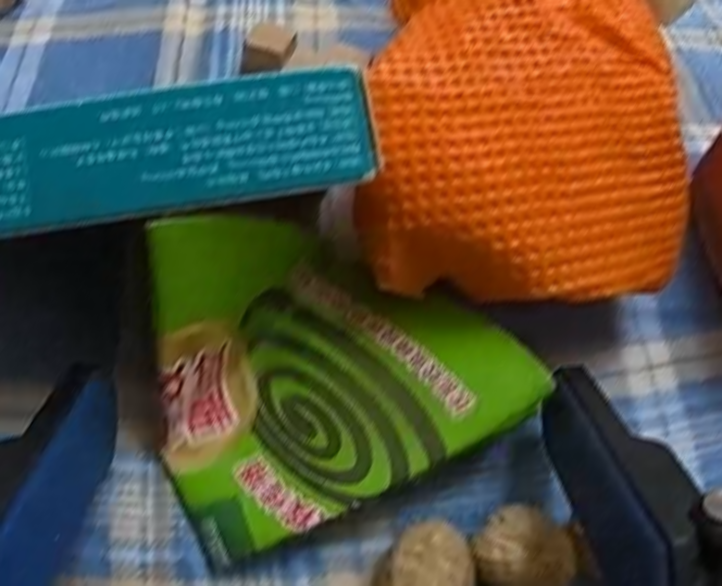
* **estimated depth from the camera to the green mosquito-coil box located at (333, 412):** 116 millimeters
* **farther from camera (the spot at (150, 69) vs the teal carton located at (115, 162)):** The spot at (150, 69)
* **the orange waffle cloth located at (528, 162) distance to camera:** 115 millimeters
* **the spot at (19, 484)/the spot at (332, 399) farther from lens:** The spot at (332, 399)
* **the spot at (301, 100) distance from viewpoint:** 101 millimeters
